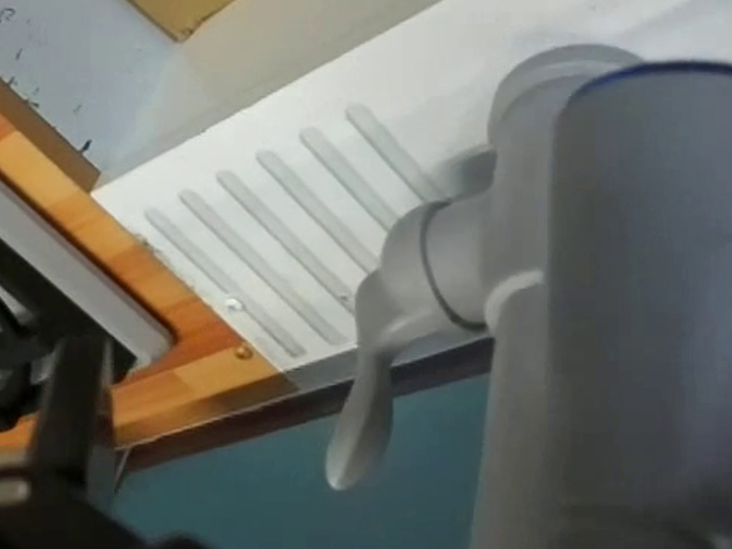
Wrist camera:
> camera distance: the spot at [675, 39] less than the spot at [190, 516]? True or false?
true
> The spot at [178, 355] is how far from the spot at [247, 233], in m? Number only.
0.082
> Could you estimate how far the spot at [247, 233] is from the camera, in m? Number only.
0.387
> What's the camera's distance to the spot at [208, 370], in m? Number only.
0.443
> As seen in the photo, which lies farther from the camera: the spot at [334, 382] or the spot at [412, 151]?
spot at [334, 382]
> Quick one: depth of the spot at [178, 355], in m? Number only.
0.444
